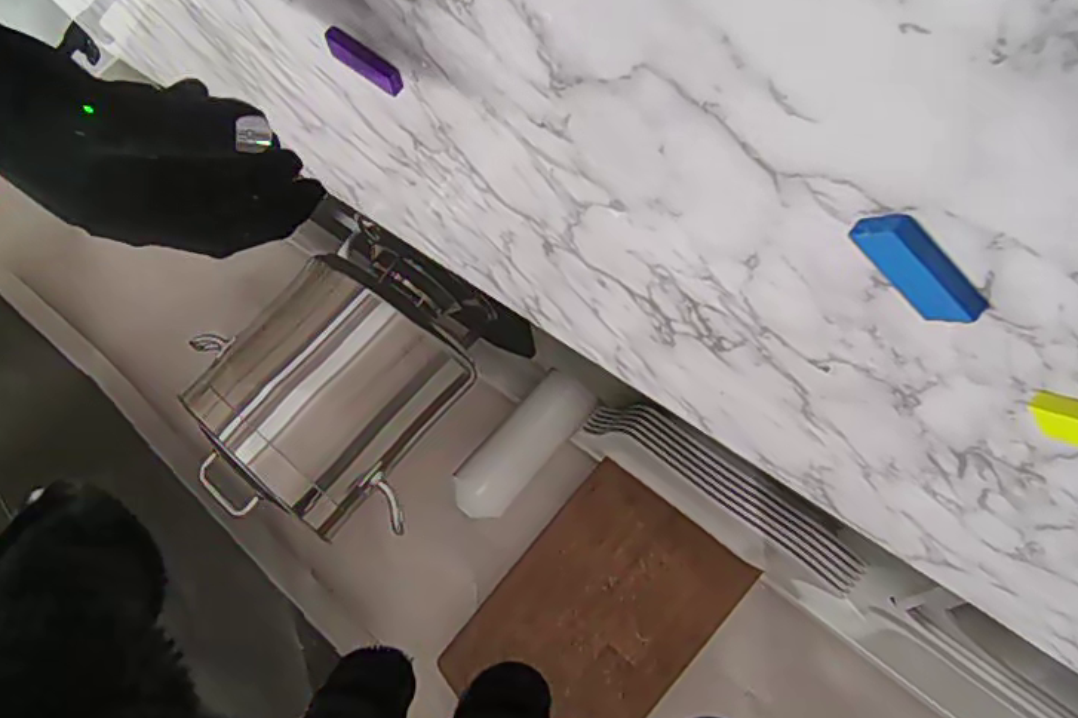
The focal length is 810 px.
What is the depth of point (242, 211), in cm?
35.8
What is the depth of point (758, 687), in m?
0.632
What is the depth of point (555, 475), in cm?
74.4
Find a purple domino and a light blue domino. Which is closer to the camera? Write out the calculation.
Purple domino: pixel (344, 45), depth ≈ 41.7 cm
Light blue domino: pixel (891, 238), depth ≈ 24.1 cm
Depths: 24.1 < 41.7
Answer: light blue domino
